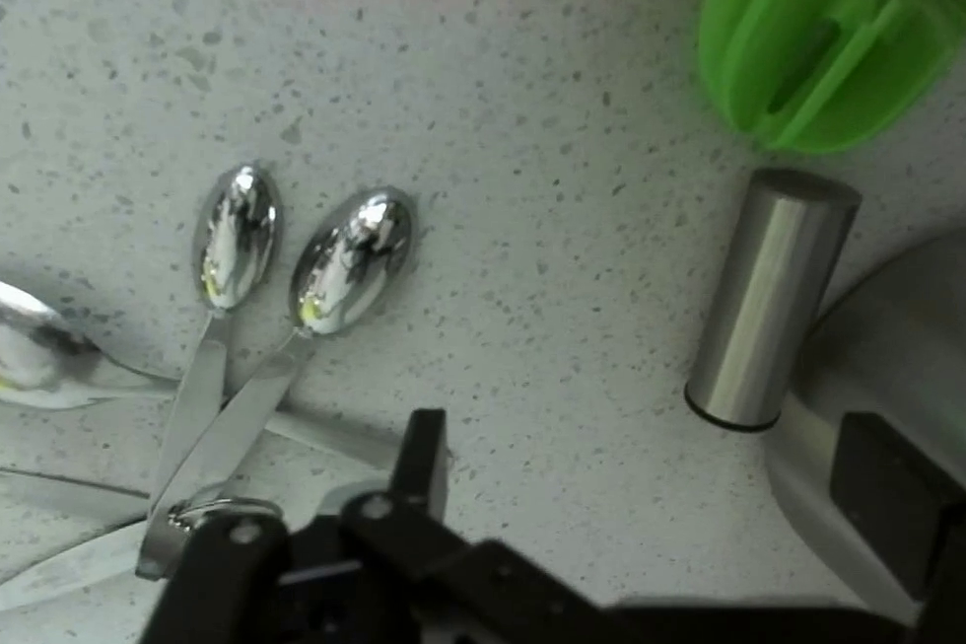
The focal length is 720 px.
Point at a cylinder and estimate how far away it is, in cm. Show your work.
Location: (797, 213)
Endpoints: (716, 424), (812, 175)
Apparent size = sqrt((812 - 716)**2 + (424 - 175)**2) = 267 px
Physical size ~ 8.4 cm
Depth = focal length * physical size / apparent size = 720 * 8.4 / 267 = 22.7 cm
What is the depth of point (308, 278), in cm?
19.7
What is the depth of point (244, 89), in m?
0.17
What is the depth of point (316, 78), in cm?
17.7
